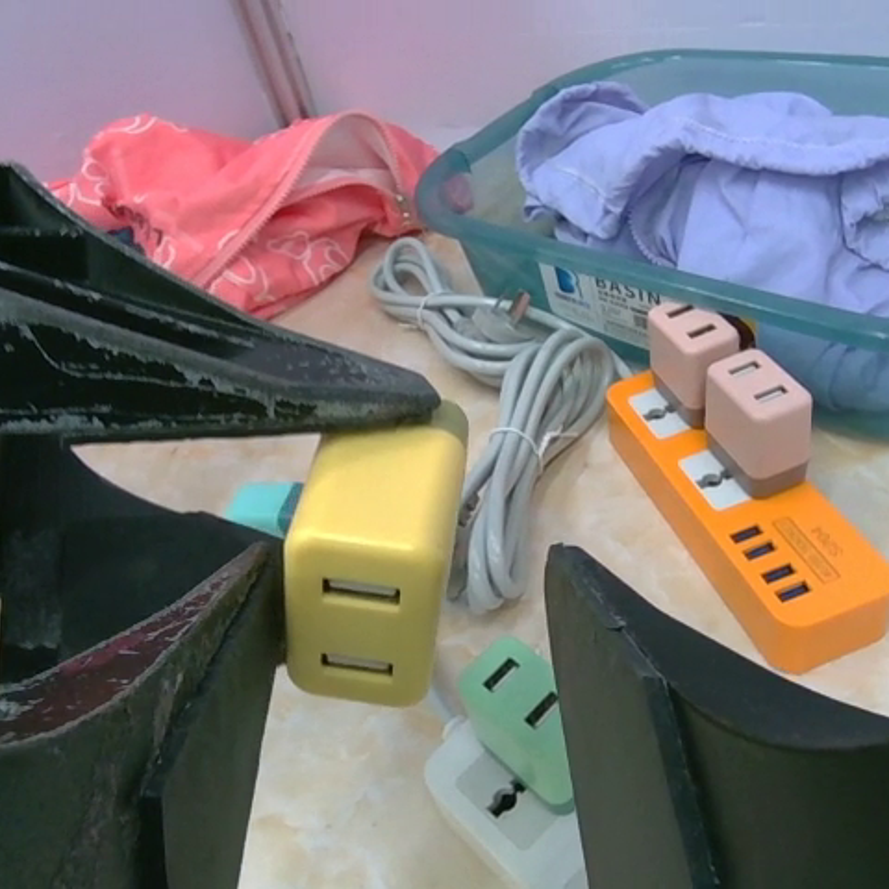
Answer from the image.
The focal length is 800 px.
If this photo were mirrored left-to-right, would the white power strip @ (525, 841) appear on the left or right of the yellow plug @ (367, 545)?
left

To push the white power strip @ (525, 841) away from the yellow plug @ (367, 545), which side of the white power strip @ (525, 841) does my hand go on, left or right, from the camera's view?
left

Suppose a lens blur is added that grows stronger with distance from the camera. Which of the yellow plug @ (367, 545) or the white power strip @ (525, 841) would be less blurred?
the yellow plug

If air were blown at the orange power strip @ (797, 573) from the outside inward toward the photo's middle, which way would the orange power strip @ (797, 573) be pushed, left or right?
left

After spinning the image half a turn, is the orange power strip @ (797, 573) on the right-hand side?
no

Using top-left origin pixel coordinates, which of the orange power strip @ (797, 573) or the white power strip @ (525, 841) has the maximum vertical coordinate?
the white power strip

